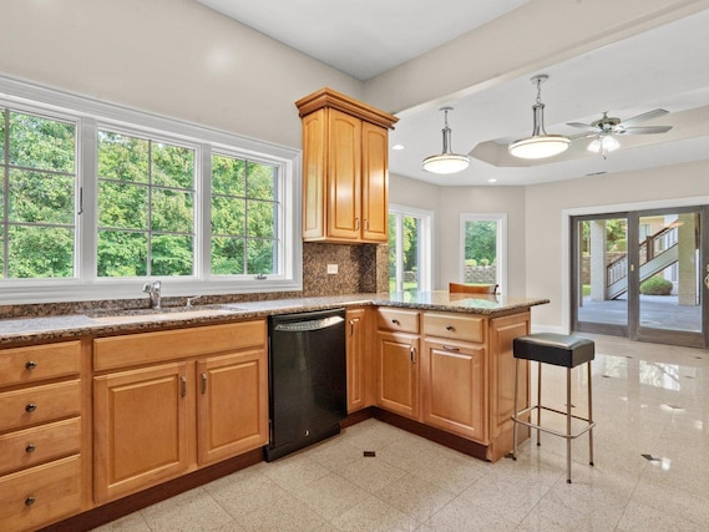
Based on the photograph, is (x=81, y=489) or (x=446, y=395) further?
(x=446, y=395)

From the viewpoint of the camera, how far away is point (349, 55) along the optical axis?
11.1ft

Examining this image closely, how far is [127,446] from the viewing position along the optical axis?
6.05ft

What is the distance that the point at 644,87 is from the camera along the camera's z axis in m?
3.26

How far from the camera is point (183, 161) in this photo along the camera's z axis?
2780 mm

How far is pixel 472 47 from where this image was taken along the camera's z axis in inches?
119

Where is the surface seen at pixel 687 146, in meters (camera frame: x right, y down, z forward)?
(3.85, -1.38, 4.71)

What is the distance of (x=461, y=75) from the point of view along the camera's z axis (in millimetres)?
3097

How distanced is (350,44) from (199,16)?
1.14 metres

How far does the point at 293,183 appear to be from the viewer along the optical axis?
3305mm

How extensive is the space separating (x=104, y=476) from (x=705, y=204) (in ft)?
23.0

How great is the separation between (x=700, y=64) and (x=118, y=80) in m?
3.90

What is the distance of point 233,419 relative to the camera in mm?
2210

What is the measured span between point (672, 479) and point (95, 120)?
3784 mm

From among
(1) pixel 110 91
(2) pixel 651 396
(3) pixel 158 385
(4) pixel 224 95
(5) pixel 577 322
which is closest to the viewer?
(3) pixel 158 385

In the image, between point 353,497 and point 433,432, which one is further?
point 433,432

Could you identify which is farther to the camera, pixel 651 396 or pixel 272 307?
pixel 651 396

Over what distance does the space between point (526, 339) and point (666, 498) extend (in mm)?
961

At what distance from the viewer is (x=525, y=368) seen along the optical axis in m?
2.67

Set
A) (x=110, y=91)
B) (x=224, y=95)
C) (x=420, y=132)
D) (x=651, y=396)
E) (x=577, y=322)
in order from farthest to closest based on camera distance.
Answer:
(x=577, y=322), (x=420, y=132), (x=651, y=396), (x=224, y=95), (x=110, y=91)

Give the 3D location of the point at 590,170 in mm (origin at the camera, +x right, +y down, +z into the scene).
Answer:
(3400, -1386, 5858)

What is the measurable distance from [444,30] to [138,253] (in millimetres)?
2697

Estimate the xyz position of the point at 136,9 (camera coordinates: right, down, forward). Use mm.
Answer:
(-1329, -1564, 2440)
